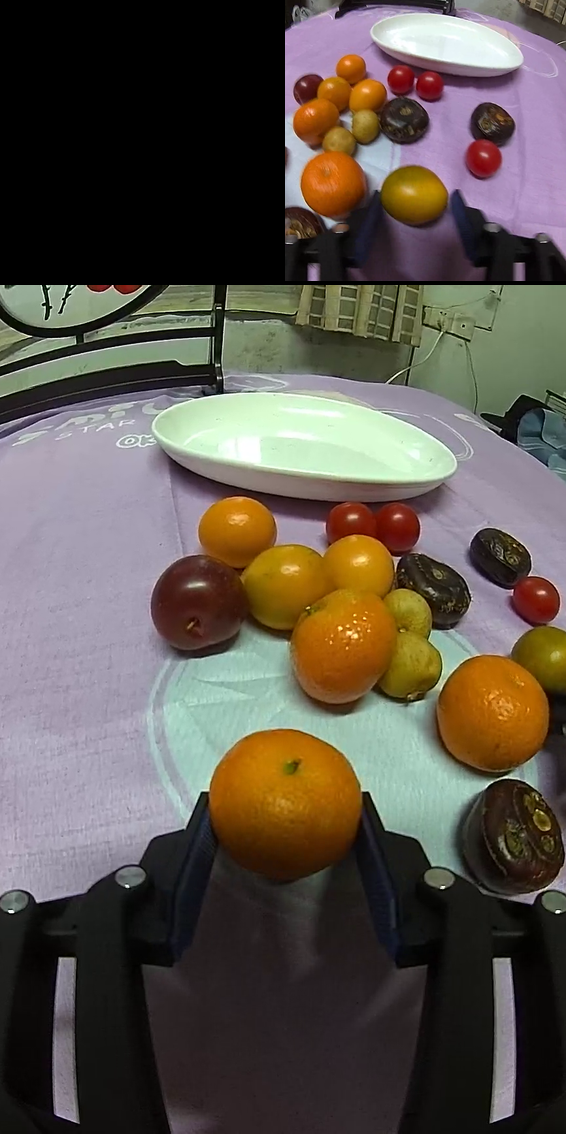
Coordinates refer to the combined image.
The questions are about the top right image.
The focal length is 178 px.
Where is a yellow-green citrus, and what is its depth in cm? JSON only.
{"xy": [414, 195], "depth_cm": 9.7}
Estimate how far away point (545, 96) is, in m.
0.206
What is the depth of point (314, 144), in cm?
14.6
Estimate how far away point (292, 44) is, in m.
0.280
